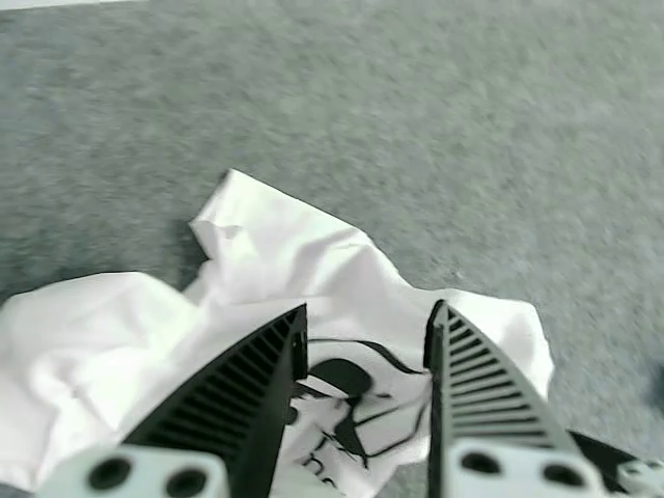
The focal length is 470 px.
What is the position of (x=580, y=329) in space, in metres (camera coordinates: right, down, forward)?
(0.184, 0.059, 0.349)

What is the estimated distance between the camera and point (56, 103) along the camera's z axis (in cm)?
32.9

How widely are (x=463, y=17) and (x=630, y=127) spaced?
0.175 metres

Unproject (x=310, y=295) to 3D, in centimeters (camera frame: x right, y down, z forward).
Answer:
(-1.4, 3.0, 31.2)

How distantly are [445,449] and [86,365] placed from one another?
0.771 feet

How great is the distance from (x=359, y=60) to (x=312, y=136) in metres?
0.081

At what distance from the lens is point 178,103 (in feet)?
1.132

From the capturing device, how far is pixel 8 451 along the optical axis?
0.265m

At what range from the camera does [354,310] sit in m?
0.310

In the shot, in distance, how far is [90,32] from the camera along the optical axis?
348 millimetres

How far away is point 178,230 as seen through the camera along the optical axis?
0.319 m

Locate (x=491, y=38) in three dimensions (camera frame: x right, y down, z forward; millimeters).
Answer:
(140, -185, 412)

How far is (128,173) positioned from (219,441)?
28.2 centimetres

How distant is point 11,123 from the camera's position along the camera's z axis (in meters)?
0.319

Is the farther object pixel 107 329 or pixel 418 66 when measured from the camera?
pixel 418 66

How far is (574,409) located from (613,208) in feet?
0.548

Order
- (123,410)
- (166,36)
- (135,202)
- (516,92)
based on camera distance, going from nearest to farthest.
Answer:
(123,410), (135,202), (166,36), (516,92)

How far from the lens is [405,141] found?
0.369 meters

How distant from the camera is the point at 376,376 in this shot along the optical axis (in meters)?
0.248

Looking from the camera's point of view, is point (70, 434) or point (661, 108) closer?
point (70, 434)

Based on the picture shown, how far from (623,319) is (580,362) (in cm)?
5.2

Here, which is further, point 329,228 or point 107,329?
point 329,228

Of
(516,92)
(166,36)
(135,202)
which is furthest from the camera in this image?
(516,92)
